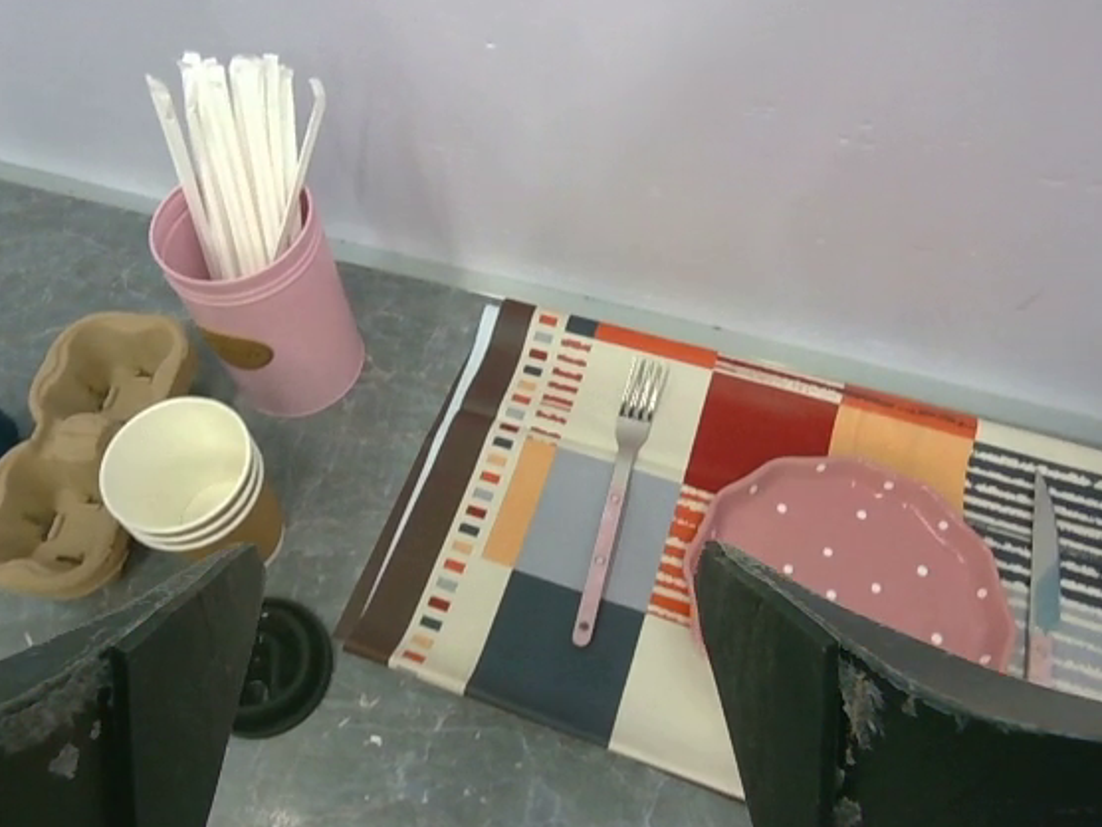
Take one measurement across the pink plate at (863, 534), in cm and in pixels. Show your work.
Physical size ≈ 18.0 cm
Edge pixels: (716, 496), (1001, 589)
Size in pixels = √((1001 − 716)² + (589 − 496)²) = 300 px
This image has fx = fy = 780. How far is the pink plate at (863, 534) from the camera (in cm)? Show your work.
Distance from the camera = focal length × physical size ÷ size in pixels = 780 × 18.0 ÷ 300 = 46.8 cm
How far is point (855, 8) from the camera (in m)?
0.40
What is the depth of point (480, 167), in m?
0.58
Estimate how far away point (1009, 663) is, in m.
0.47
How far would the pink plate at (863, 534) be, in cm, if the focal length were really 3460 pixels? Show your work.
Distance from the camera = focal length × physical size ÷ size in pixels = 3460 × 18.0 ÷ 300 = 207.6 cm
